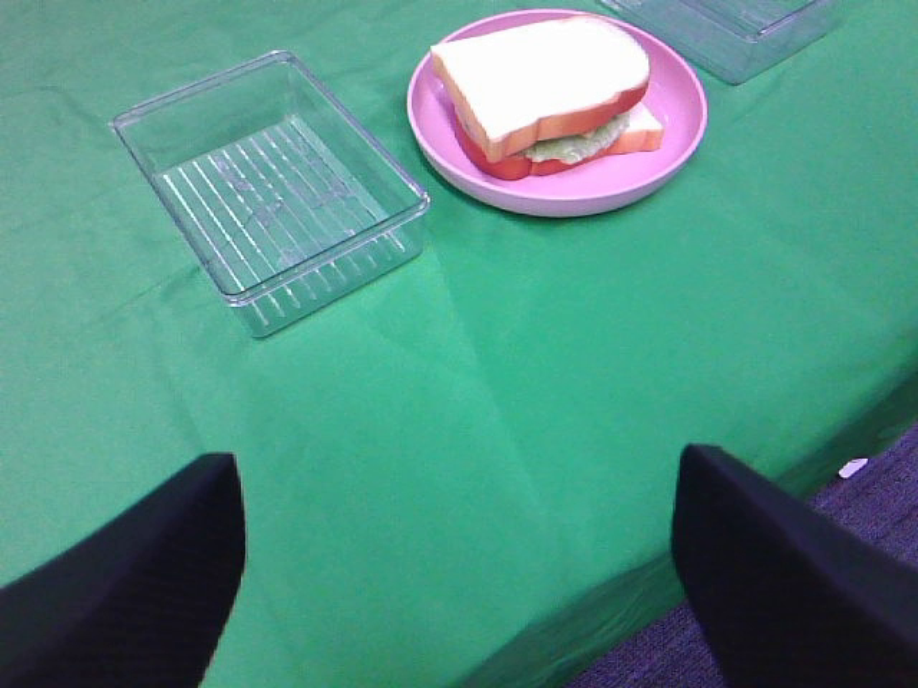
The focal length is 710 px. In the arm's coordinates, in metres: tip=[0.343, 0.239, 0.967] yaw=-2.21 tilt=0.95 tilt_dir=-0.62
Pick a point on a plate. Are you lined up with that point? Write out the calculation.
Plate: at (610, 182)
Where the gripper would land if lowered vertically: (456, 679)
Error right in the image: about 0.106 m
Error up in the image: about 0.307 m
Image right, in the arm's axes = (cos(yaw), sin(yaw)) = (cos(-2.21), sin(-2.21)) = (-0.597, -0.803)
Image up, in the arm's axes = (-sin(yaw), cos(yaw)) = (0.803, -0.597)
Move = error right * image right + error up * image up = 0.106 * (-0.597, -0.803) + 0.307 * (0.803, -0.597) = (0.183, -0.268) m
Goal = tip + move = (0.343, 0.239) + (0.183, -0.268) = (0.526, -0.029) m
Length of the move = sqrt(0.183^2 + (-0.268)^2) = 0.325 m
Lined up (within 0.02 m)? 0.325 >= 0.02, so no
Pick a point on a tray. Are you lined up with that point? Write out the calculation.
Tray: at (291, 204)
Where the gripper would land if lowered vertically: (456, 679)
Error right in the image: about -0.114 m
Error up in the image: about 0.294 m
Image right, in the arm's axes = (cos(yaw), sin(yaw)) = (cos(-2.21), sin(-2.21)) = (-0.597, -0.803)
Image up, in the arm's axes = (-sin(yaw), cos(yaw)) = (0.803, -0.597)
Move = error right * image right + error up * image up = -0.114 * (-0.597, -0.803) + 0.294 * (0.803, -0.597) = (0.304, -0.084) m
Goal = tip + move = (0.343, 0.239) + (0.304, -0.084) = (0.647, 0.155) m
Length of the move = sqrt(0.304^2 + (-0.084)^2) = 0.315 m
Lined up (within 0.02 m)? 0.315 >= 0.02, so no
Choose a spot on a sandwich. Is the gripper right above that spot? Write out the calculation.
Sandwich: at (547, 93)
Where the gripper would land if lowered vertically: (456, 679)
Error right in the image: about 0.059 m
Error up in the image: about 0.344 m
Image right, in the arm's axes = (cos(yaw), sin(yaw)) = (cos(-2.21), sin(-2.21)) = (-0.597, -0.803)
Image up, in the arm's axes = (-sin(yaw), cos(yaw)) = (0.803, -0.597)
Move = error right * image right + error up * image up = 0.059 * (-0.597, -0.803) + 0.344 * (0.803, -0.597) = (0.241, -0.253) m
Goal = tip + move = (0.343, 0.239) + (0.241, -0.253) = (0.584, -0.014) m
Length of the move = sqrt(0.241^2 + (-0.253)^2) = 0.349 m
Lined up (within 0.02 m)? 0.349 >= 0.02, so no
